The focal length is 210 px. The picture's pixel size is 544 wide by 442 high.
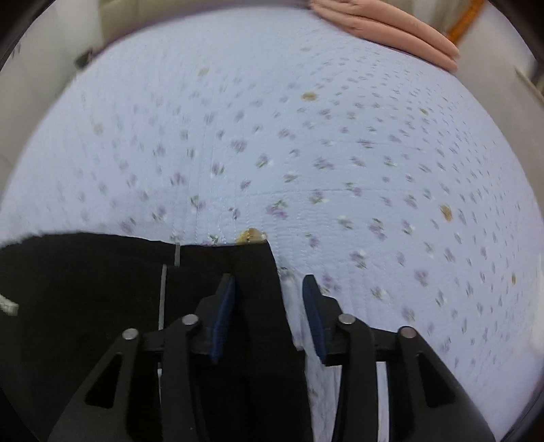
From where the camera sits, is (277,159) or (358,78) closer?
(277,159)

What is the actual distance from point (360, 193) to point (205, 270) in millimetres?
143

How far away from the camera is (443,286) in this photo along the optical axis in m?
0.141

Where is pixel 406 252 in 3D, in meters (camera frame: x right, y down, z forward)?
(0.116, 0.022, 0.153)

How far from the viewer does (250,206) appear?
16.6cm

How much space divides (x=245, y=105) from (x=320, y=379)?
0.277m

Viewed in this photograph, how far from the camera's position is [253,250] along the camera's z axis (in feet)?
0.482

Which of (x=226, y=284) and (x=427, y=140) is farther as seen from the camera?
(x=427, y=140)

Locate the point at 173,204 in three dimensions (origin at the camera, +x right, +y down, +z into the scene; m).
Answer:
(-0.085, -0.020, 0.167)

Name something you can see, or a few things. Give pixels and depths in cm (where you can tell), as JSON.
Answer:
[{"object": "bedspread", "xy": [306, 152], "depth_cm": 18.9}, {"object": "black garment", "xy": [102, 289]}, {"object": "folded pink cloth", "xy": [391, 31]}]

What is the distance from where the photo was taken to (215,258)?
0.143 m

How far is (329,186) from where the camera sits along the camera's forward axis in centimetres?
17.5

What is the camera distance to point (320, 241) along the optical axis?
0.155 metres

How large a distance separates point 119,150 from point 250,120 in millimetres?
165

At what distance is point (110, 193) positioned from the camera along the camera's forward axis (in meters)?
0.172

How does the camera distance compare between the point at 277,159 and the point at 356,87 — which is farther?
the point at 356,87

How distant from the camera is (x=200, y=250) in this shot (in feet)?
0.482

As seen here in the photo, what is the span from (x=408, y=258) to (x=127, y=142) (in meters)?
0.329
